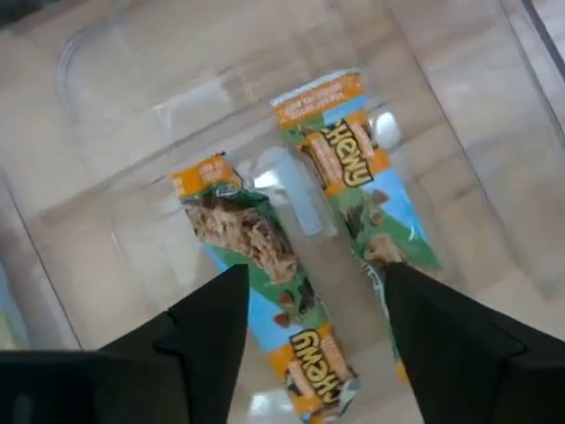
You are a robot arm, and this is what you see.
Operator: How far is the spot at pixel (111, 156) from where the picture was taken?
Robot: 0.192 m
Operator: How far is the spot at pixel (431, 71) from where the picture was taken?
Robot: 0.190 m
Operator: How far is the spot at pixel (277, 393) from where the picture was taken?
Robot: 0.183 m
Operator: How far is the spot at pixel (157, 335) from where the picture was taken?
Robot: 0.065 m
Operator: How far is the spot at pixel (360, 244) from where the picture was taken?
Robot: 0.163 m
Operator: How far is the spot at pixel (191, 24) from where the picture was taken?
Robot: 0.195 m
